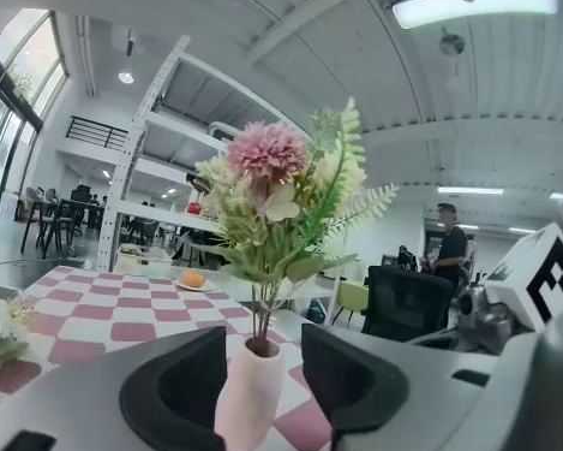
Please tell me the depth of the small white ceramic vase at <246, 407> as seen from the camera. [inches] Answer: 4.4 in
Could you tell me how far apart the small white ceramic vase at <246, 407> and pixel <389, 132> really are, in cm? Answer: 316.4 cm
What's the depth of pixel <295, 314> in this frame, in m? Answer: 2.018 m
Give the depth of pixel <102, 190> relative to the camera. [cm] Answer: 389.6 cm
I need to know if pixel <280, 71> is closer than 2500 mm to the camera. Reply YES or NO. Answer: YES
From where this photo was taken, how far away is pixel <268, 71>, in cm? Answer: 166.2 cm
